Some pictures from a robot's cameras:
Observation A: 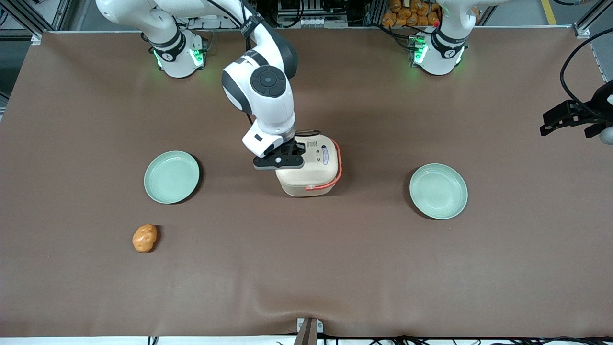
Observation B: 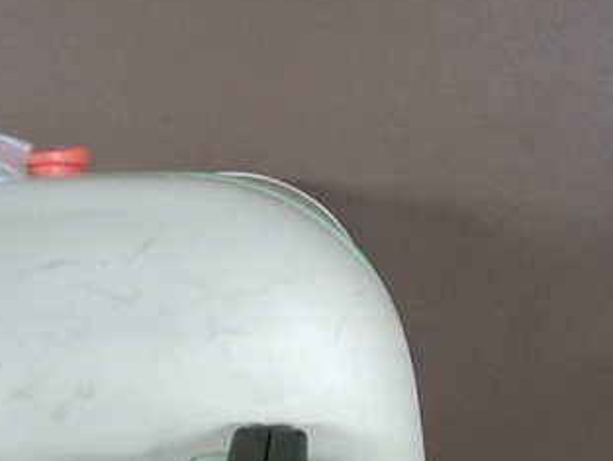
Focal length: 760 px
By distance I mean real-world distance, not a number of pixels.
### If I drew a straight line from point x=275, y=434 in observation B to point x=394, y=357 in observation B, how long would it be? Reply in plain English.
Point x=394, y=357 in observation B lies at a distance from point x=275, y=434 in observation B of about 4.1 cm.

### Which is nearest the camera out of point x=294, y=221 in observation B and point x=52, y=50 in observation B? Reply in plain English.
Between point x=52, y=50 in observation B and point x=294, y=221 in observation B, the nearer to the camera turns out to be point x=294, y=221 in observation B.

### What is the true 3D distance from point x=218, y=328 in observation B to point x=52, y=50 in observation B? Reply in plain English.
The segment joining point x=218, y=328 in observation B and point x=52, y=50 in observation B has a length of 22.0 cm.

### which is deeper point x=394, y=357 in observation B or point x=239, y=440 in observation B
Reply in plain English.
Between point x=394, y=357 in observation B and point x=239, y=440 in observation B, the more distant from the lens is point x=394, y=357 in observation B.

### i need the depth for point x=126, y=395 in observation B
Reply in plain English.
From where the picture was taken, point x=126, y=395 in observation B is about 16.7 cm away.

